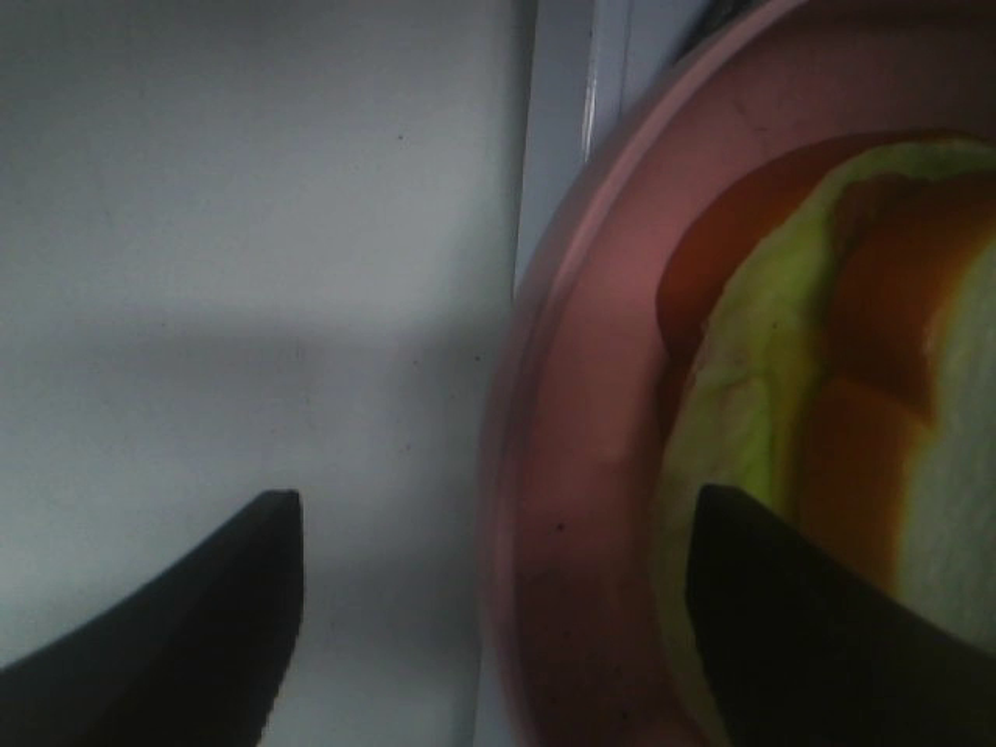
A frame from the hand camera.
**Euclidean distance, fingertips → the sandwich at (825, 391)?
Options: 3 inches | 6 inches**
3 inches

